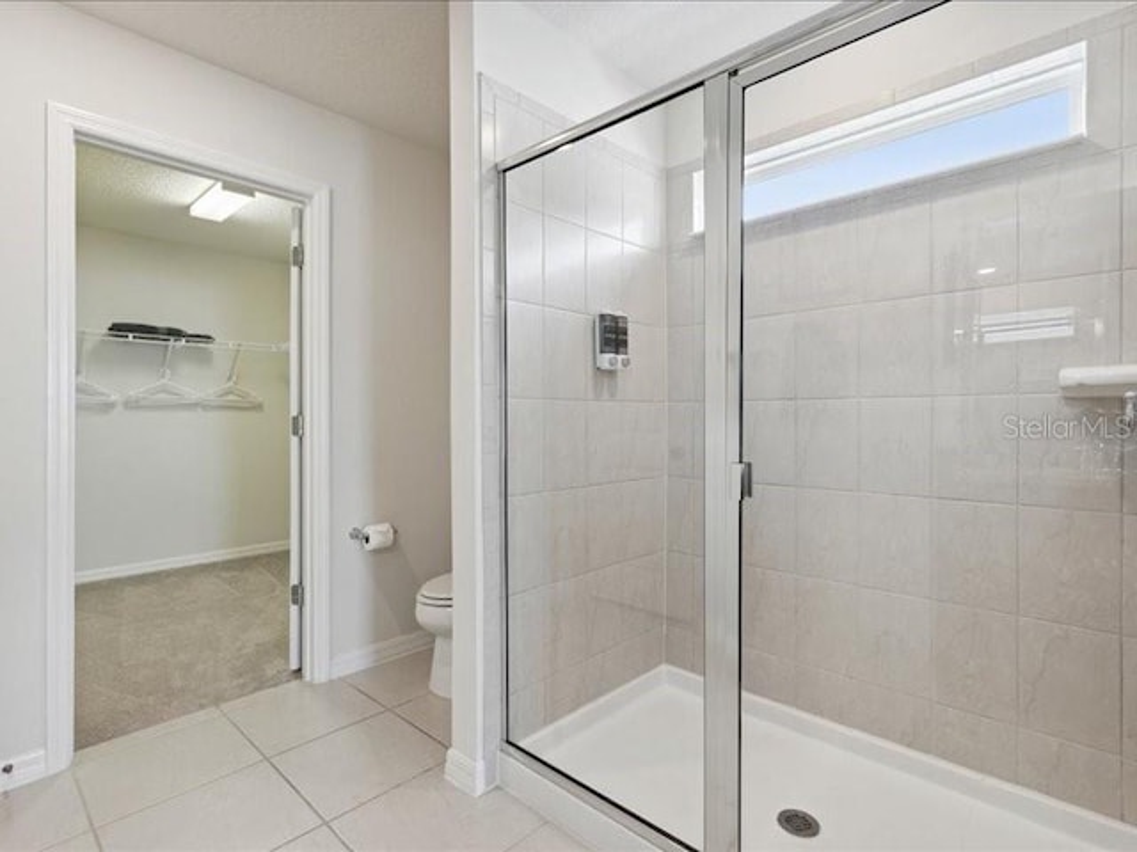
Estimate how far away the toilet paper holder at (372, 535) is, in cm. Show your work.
Edges: (349, 538), (396, 530)
Physical size ≈ 20.9 cm
Size in pixels = √((396 − 349)² + (538 − 530)²) = 48 px
Focal length ≈ 620 px
Distance = focal length × physical size / size in pixels = 620 × 20.9 / 48 = 270.0 cm
